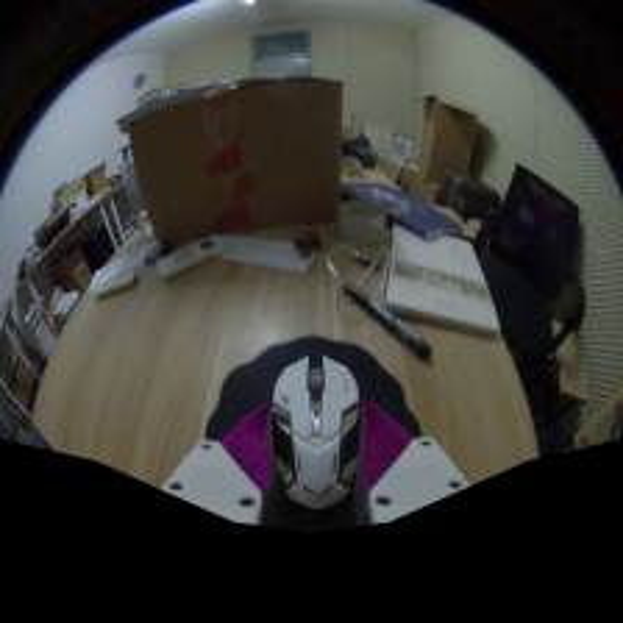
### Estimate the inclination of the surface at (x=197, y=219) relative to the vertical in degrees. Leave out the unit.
3

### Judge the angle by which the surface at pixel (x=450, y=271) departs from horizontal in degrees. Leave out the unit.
1

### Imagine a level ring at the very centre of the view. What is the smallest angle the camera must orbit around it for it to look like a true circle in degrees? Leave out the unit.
44

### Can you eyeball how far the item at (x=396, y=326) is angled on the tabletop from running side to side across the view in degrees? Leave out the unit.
53

